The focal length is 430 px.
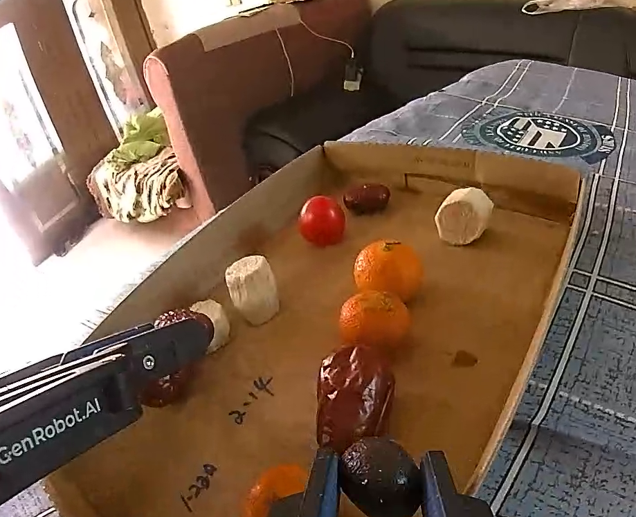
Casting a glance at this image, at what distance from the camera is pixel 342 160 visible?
1.109 feet

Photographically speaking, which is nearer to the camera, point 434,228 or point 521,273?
point 521,273

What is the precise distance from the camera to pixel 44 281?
2.407 m

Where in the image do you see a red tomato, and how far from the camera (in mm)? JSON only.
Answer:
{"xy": [321, 221], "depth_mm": 266}

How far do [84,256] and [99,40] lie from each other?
5.561 feet

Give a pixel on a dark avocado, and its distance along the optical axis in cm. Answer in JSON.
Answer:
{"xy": [382, 480], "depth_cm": 10.0}

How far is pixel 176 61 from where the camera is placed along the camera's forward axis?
1.273 metres

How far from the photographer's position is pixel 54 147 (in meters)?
2.655

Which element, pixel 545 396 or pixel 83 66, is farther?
pixel 83 66

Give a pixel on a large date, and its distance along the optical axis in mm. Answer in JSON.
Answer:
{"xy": [356, 390], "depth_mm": 153}

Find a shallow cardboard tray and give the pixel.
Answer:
(548, 283)

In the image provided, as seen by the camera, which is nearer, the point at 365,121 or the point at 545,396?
the point at 545,396

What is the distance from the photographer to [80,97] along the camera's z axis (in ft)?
8.791

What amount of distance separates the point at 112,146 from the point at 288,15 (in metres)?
2.090

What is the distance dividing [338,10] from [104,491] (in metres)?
1.832

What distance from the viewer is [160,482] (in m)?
0.167

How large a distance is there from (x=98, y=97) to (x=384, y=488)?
3439mm

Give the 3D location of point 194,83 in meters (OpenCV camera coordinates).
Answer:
(-0.433, -0.617, 1.345)

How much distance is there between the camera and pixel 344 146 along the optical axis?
0.332m

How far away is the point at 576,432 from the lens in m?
0.134

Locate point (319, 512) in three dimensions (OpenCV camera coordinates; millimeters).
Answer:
(-1, 55, 82)
